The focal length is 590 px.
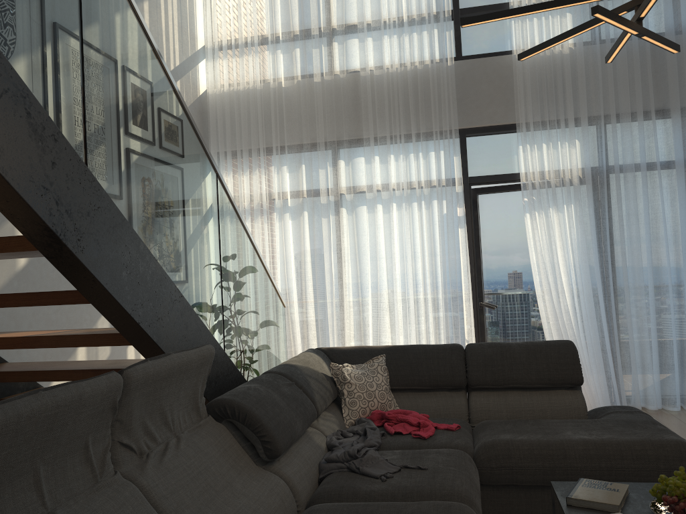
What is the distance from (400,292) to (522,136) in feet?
5.50

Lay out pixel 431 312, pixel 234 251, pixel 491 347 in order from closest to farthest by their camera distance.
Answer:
pixel 234 251 → pixel 491 347 → pixel 431 312

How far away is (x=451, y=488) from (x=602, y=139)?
3.69 meters

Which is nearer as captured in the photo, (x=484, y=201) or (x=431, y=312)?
(x=431, y=312)

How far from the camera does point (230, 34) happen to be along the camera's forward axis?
565 cm

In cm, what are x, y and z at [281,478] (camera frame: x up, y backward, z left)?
(-84, -226, 23)

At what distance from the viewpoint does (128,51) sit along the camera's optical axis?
216 centimetres

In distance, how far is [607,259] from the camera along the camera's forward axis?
4.88 m

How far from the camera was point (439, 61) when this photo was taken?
17.4 feet

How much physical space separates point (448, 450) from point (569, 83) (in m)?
3.55

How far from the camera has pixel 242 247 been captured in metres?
3.20

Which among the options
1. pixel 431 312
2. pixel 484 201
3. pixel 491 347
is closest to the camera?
pixel 491 347

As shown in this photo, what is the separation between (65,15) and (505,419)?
2.76 m

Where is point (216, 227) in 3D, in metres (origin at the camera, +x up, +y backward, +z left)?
(0.14, -2.87, 0.61)

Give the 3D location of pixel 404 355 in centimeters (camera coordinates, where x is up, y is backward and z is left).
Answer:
(-61, -364, -38)

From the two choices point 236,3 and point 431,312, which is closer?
point 431,312

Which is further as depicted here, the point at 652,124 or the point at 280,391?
the point at 652,124

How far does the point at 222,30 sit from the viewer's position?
5589 mm

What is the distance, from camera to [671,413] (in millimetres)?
4692

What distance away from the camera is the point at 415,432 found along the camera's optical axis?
2.94 m

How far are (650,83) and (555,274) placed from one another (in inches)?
69.0

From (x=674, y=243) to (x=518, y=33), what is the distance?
218cm

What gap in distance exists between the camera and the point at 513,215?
5462 mm
